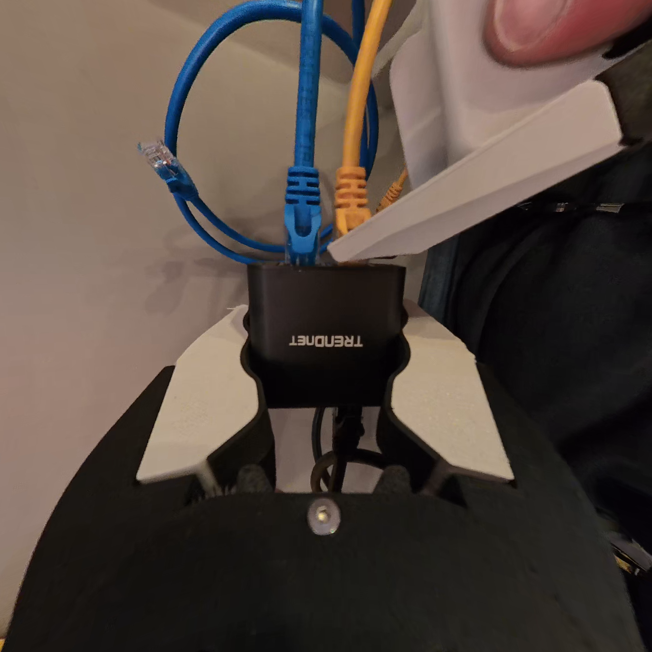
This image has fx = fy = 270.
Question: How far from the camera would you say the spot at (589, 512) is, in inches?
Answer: 2.1in.

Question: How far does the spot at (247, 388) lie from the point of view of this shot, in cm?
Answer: 8.0cm.

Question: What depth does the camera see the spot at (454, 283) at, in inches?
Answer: 13.4in.

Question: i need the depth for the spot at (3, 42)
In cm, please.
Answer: 15.9cm.

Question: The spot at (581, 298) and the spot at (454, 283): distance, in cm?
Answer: 12.1cm.

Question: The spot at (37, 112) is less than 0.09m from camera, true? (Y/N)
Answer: N.

